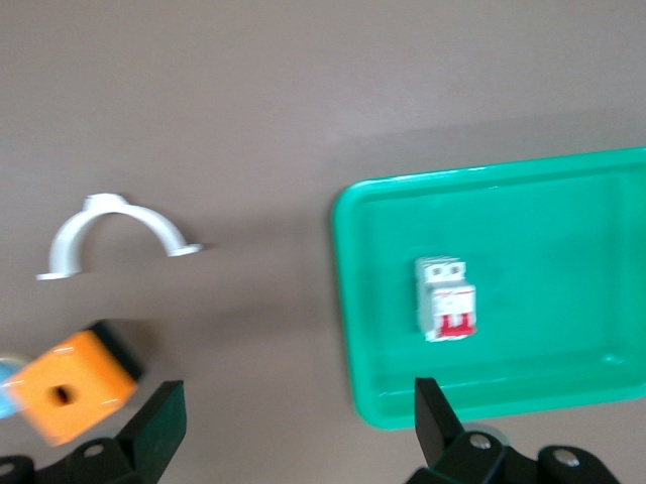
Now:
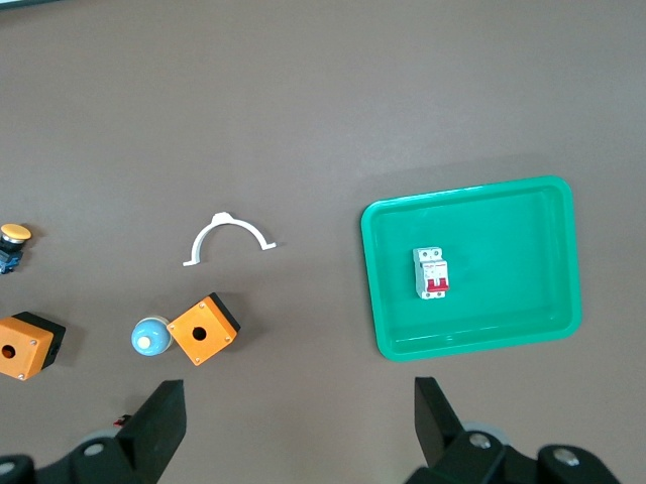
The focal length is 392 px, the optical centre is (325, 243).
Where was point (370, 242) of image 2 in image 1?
[349, 248]
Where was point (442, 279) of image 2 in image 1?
[464, 316]
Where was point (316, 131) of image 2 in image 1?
[263, 60]
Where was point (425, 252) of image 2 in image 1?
[437, 268]
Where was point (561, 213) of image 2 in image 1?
out of view
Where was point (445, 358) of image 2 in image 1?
hidden
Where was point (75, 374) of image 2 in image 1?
out of view
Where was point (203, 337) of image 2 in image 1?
[68, 401]
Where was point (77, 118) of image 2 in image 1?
out of view
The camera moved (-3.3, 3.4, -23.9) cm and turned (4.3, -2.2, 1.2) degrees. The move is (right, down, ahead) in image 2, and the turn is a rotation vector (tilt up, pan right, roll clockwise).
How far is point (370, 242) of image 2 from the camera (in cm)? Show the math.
Match in image 1: (349, 248)
Lens distortion: small
Without the rotation = (349, 248) rotated by (-4.3, 2.2, -1.2) degrees = (365, 277)
Shift in y = 277 − 242 = 35 px
Pixels from centre = 277 − 243 = 34 px
Depth = (focal length × move down − pixels from centre × move ahead) ÷ shift = (392 × 3.4 − 34 × (-23.9)) ÷ 35 = (1332.8 − (-812.6)) ÷ 35 = 2145.4 ÷ 35 = 61.3 cm
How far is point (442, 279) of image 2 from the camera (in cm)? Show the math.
Match in image 1: (464, 316)
Lens distortion: small
Without the rotation = (464, 316) rotated by (-4.3, 2.2, -1.2) degrees = (486, 345)
Shift in y = 345 − 279 = 66 px
Pixels from centre = 345 − 243 = 102 px
Depth = (focal length × move down − pixels from centre × move ahead) ÷ shift = (392 × 3.4 − 102 × (-23.9)) ÷ 66 = (1332.8 − (-2437.8)) ÷ 66 = 3770.6 ÷ 66 = 57.1 cm
